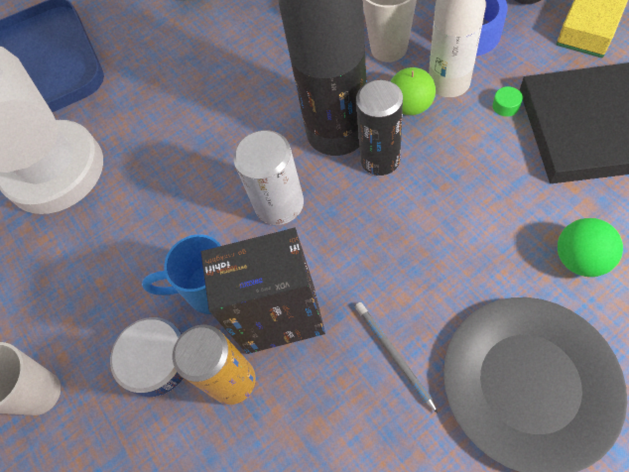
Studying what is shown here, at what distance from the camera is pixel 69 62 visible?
89.1 cm

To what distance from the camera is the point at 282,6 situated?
564 millimetres

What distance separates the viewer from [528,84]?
2.426 ft

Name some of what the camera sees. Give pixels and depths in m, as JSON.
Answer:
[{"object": "plate", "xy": [535, 387], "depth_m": 0.598}, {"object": "ball", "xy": [589, 247], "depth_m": 0.597}, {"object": "bottle", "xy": [324, 39], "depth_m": 0.568}]

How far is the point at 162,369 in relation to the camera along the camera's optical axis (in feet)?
2.04

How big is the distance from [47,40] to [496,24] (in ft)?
2.35

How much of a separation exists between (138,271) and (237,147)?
0.711 feet

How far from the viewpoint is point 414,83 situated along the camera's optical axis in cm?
72.6

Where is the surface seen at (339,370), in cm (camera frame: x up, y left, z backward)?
(-15.1, -2.9, -63.3)

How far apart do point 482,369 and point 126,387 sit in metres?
0.39

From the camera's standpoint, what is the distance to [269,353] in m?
0.65

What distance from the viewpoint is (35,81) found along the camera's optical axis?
881mm

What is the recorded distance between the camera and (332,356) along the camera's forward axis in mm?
641

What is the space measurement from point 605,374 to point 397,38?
49.9 cm

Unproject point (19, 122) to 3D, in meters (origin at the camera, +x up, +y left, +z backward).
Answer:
(0.130, 0.338, -0.639)
